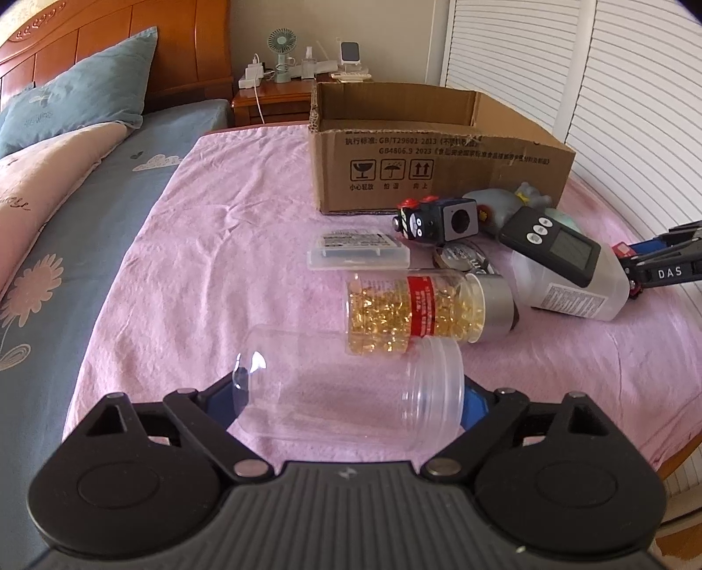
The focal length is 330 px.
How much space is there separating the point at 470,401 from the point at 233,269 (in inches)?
7.33

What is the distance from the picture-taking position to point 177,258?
0.791 ft

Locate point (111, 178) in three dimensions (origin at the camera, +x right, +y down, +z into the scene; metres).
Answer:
(-0.502, -0.247, 0.532)

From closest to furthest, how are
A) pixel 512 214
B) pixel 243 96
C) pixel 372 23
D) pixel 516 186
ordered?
pixel 512 214, pixel 516 186, pixel 243 96, pixel 372 23

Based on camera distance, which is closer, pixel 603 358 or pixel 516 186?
pixel 603 358

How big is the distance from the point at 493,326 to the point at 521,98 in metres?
0.899

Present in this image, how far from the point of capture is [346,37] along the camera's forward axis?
998 mm

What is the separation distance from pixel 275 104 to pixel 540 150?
82.3 cm

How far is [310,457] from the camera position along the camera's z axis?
144 millimetres

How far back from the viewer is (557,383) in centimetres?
16.8

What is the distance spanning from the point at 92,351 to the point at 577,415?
0.878 feet

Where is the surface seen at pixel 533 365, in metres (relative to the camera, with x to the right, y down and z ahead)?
(0.117, 0.045, 0.178)

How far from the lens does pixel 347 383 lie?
0.391 ft

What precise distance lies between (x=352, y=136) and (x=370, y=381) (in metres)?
0.183

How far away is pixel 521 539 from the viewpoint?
0.119 ft

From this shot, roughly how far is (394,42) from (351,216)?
48.81 inches

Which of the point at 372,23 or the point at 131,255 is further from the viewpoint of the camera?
the point at 372,23

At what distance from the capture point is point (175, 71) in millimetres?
813

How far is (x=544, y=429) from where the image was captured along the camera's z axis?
0.081 metres

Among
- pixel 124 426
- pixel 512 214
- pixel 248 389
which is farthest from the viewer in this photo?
pixel 512 214

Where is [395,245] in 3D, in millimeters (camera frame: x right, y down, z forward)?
(27, -27, 178)

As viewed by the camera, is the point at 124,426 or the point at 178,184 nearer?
the point at 124,426

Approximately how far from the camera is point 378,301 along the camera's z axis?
0.157 m
